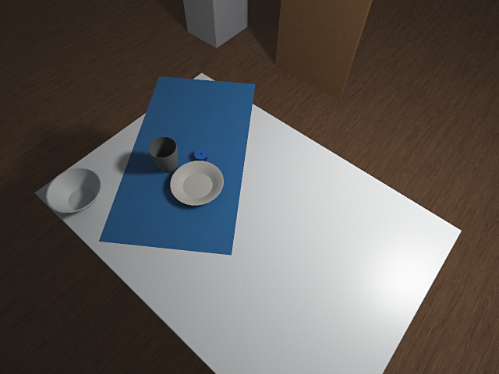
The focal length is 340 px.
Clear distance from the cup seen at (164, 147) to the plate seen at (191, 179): 13 millimeters
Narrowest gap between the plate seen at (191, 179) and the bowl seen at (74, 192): 191 millimeters
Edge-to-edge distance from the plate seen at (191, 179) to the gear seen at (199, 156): 9 millimeters
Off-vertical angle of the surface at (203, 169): 62°
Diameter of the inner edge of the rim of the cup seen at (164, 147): 79 millimeters
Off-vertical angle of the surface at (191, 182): 90°
